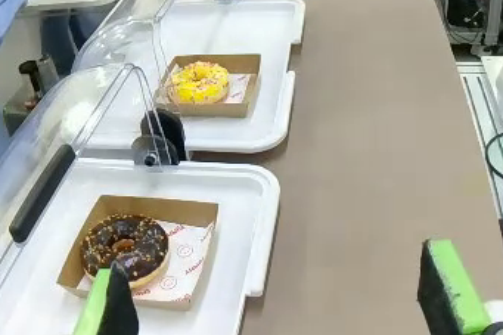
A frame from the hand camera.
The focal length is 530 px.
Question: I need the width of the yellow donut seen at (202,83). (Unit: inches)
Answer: 3.3 in

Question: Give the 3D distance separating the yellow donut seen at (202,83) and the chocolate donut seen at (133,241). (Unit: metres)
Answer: 0.292 m

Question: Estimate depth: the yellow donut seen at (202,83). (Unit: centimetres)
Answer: 76.8 cm

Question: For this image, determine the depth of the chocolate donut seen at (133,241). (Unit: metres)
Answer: 0.543 m

